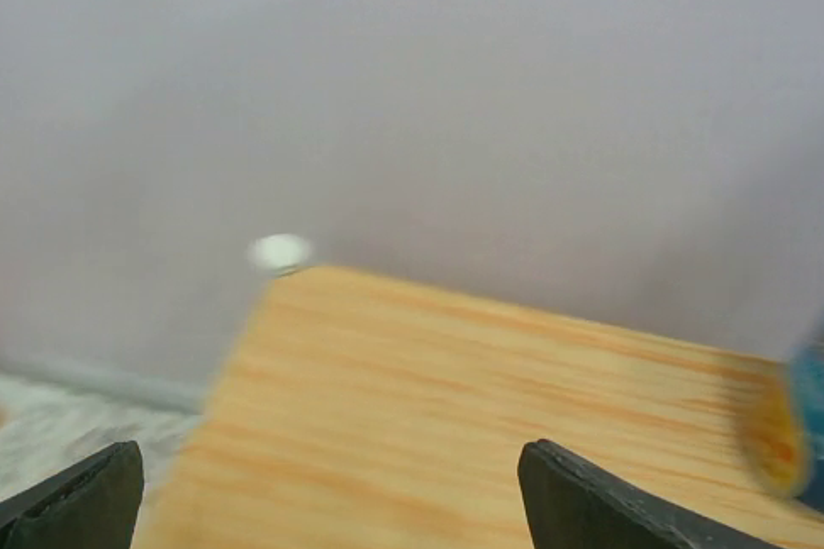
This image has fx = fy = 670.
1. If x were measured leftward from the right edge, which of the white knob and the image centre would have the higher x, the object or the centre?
The object.
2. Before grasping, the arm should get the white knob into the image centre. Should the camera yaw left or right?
Left.
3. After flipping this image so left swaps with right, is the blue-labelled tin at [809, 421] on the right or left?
Left.
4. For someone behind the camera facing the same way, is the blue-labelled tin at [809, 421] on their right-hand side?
Yes.
